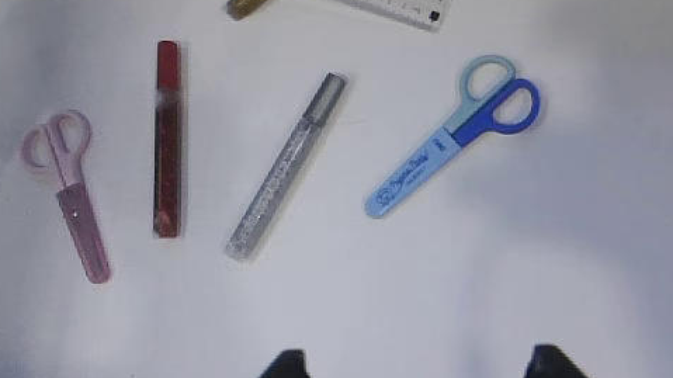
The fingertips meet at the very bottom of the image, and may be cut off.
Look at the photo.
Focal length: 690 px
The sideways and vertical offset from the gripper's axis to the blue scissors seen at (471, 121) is 3.9 centimeters to the right and 4.0 centimeters down.
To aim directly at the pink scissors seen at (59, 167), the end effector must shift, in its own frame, down.
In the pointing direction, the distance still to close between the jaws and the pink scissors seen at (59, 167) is 35.2 centimeters.
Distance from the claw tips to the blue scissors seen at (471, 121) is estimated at 29.7 centimeters.
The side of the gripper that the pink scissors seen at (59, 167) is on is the left.
